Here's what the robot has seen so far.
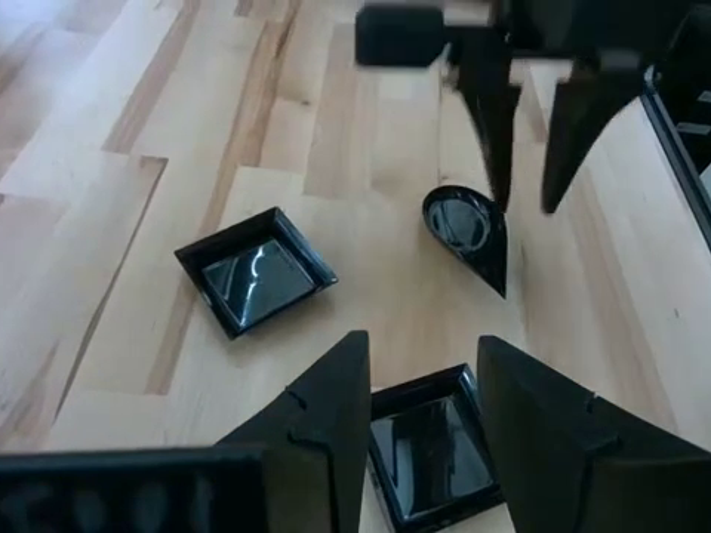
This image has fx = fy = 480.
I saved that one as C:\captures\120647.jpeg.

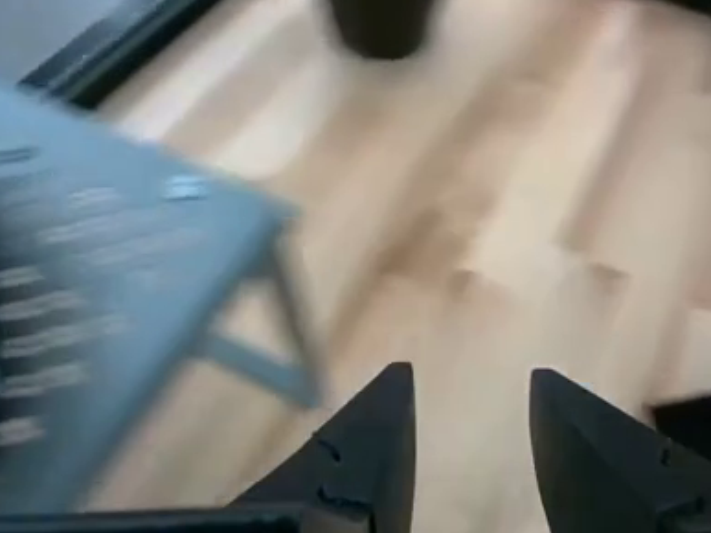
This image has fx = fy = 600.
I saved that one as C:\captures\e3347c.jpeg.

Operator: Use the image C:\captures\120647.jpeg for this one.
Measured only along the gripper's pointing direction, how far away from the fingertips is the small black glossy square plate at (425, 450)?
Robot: 8.2 centimeters
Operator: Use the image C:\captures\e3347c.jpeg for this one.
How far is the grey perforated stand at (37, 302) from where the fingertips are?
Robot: 12.2 centimeters
